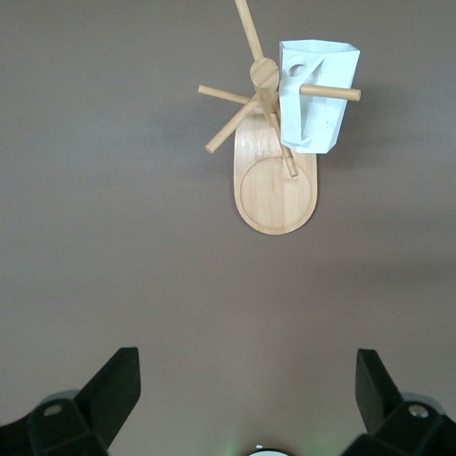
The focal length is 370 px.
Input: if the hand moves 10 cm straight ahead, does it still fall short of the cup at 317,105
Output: yes
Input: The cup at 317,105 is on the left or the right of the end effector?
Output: right
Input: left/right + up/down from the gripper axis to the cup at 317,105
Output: 5.8 cm right, 17.3 cm up
